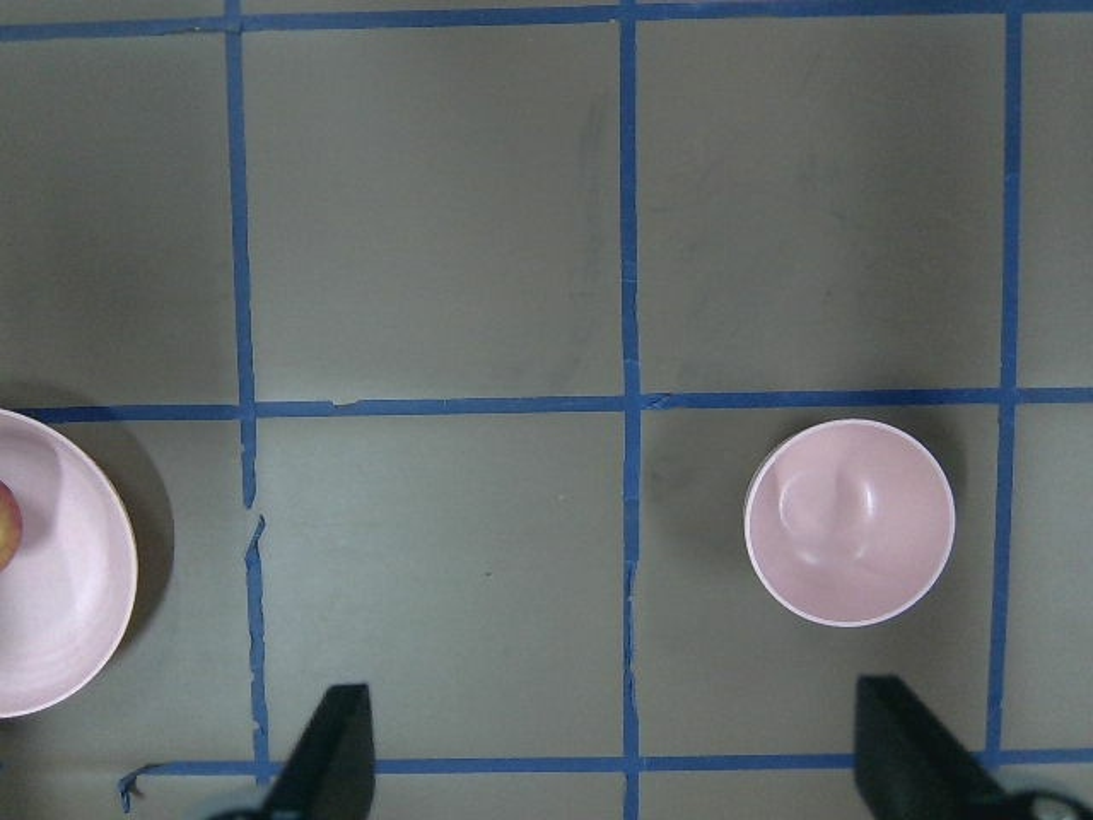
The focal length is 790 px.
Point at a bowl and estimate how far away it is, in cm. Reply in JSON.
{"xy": [847, 511], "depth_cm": 50.3}
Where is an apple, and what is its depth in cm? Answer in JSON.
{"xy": [9, 508], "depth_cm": 47.8}
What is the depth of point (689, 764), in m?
0.519
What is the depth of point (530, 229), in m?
0.491
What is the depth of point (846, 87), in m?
0.482
